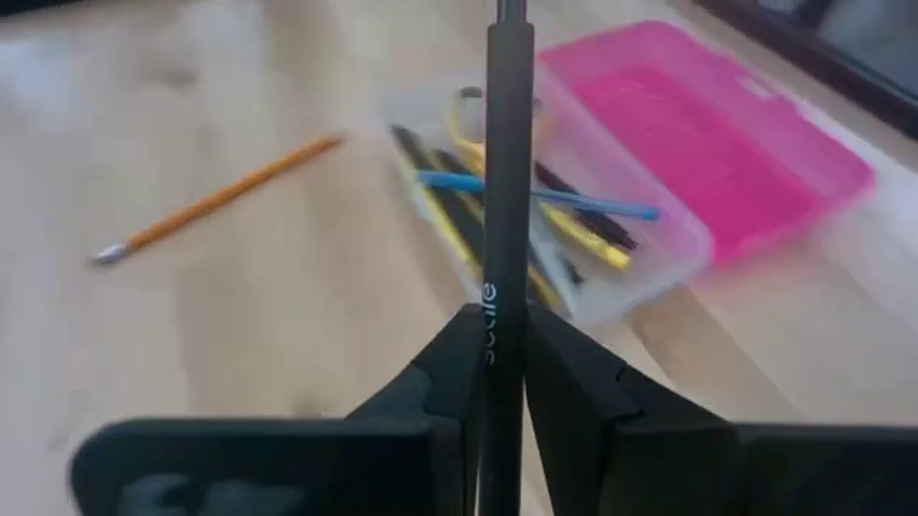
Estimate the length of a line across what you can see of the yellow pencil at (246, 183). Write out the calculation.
Physical size ≈ 18.2 cm
Endpoints: (96, 263), (337, 136)
Size in the image = √((337 − 96)² + (263 − 136)²) = 272 px
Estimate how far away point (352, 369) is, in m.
0.254
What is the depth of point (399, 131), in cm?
34.5
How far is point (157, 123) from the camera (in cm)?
38.1
